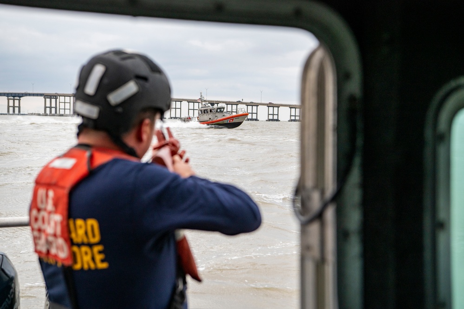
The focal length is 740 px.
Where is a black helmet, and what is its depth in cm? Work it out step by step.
Location: (120, 91)
Endpoints: (74, 108), (164, 74)
Size in pixels = sqrt((164 - 74)^2 + (108 - 74)^2) = 96 px
True size ≈ 28.0 cm
Distance from the camera = focal length * true size / size in pixels = 740 * 28.0 / 96 = 215.8 cm
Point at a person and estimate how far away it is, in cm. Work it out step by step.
Location: (122, 197)
Endpoints: (119, 306), (128, 52)
Size in pixels = sqrt((128 - 119)^2 + (306 - 52)^2) = 254 px
True size ≈ 72.4 cm
Distance from the camera = focal length * true size / size in pixels = 740 * 72.4 / 254 = 210.9 cm
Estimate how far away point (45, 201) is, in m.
2.13
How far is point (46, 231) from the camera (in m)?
2.14
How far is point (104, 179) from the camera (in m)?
2.05
